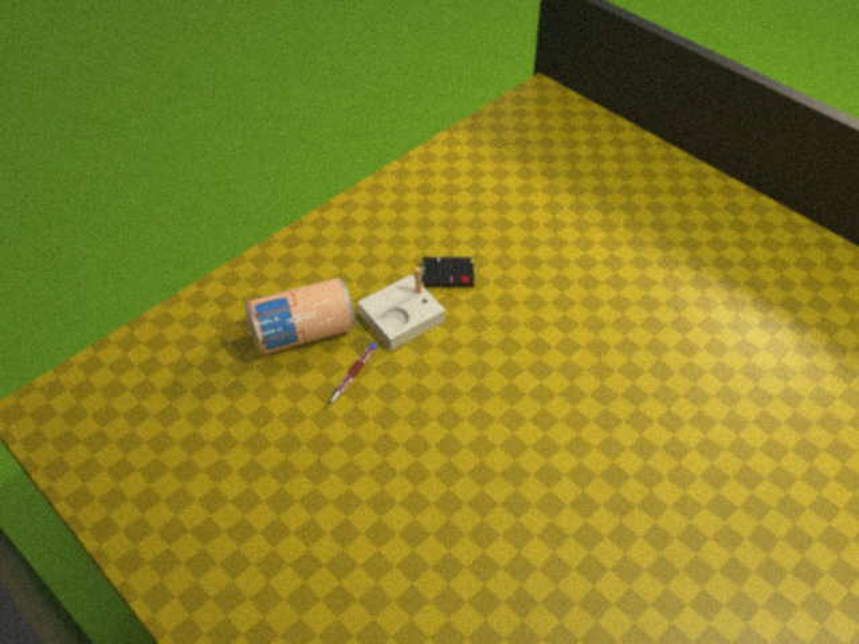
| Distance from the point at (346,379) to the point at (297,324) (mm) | 88 mm |
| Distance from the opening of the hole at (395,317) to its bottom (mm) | 8 mm |
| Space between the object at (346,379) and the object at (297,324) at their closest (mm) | 29 mm |
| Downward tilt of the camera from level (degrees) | 49° |
